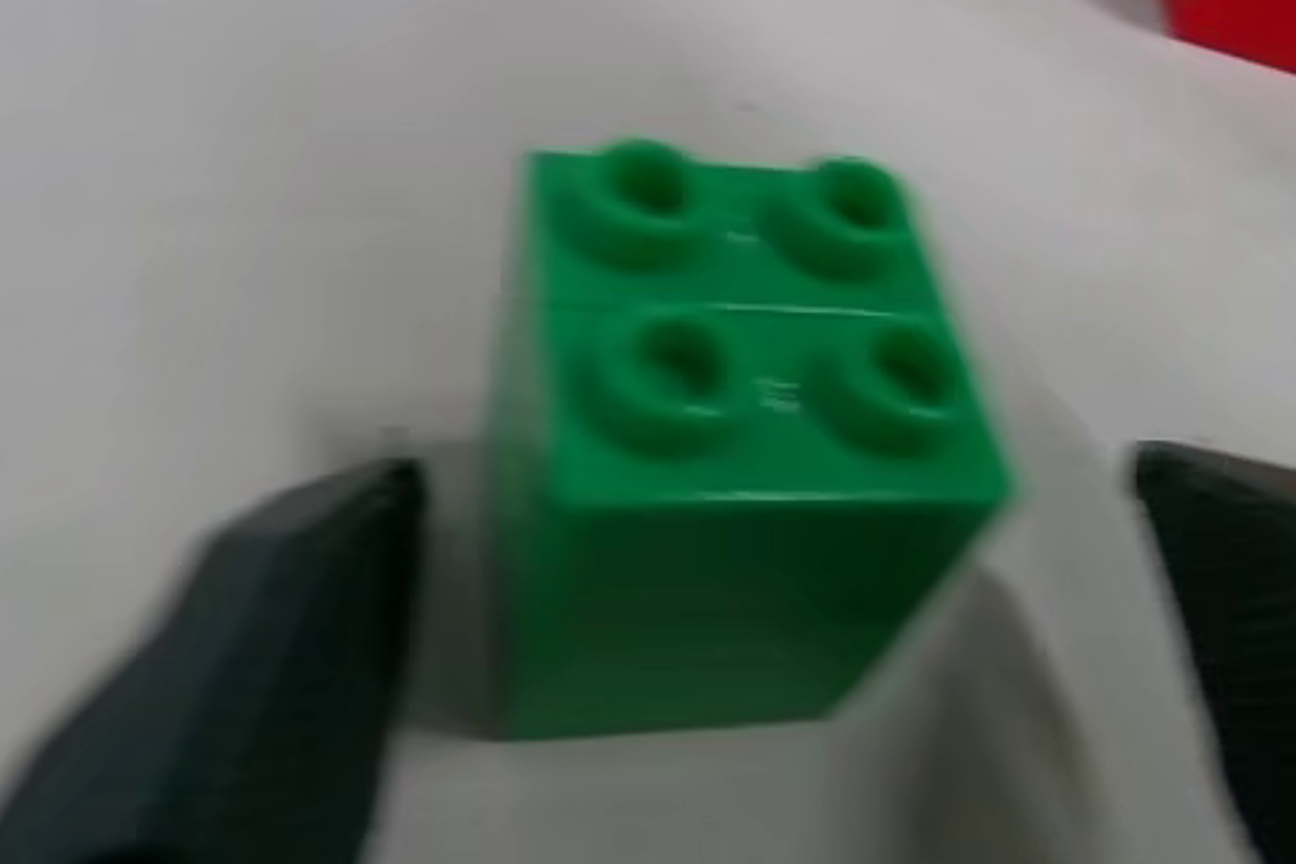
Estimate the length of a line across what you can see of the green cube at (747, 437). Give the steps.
Physical size ≈ 4.5 cm
Edge pixels: (733, 169), (762, 719)
Apparent size = √((762 − 733)² + (719 − 169)²) = 551 px
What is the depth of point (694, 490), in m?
0.072
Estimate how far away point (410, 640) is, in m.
0.093
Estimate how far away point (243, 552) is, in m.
0.075
